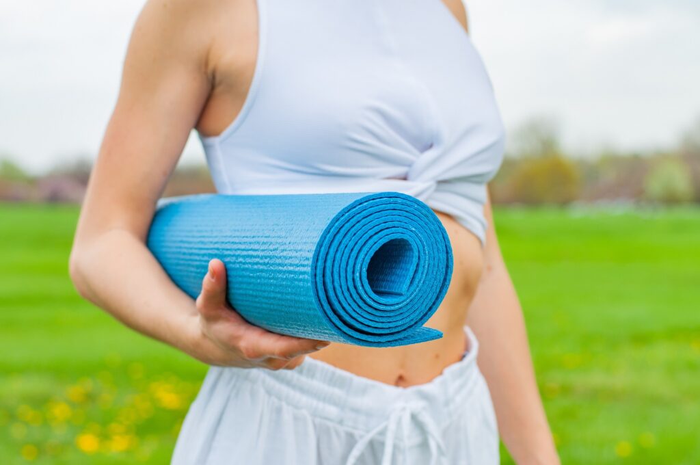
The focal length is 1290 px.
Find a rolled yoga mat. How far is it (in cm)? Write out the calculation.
Location: (314, 261)
Edge pixels: (150, 234), (448, 282)
Size in the image = √((448 - 150)² + (282 - 234)²) = 302 px
True size ≈ 27.0 cm
Depth = focal length × true size / size in the image = 1290 × 27.0 / 302 = 115.3 cm
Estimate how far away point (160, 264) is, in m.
1.389
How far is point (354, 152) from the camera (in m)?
1.377
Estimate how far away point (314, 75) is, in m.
1.378
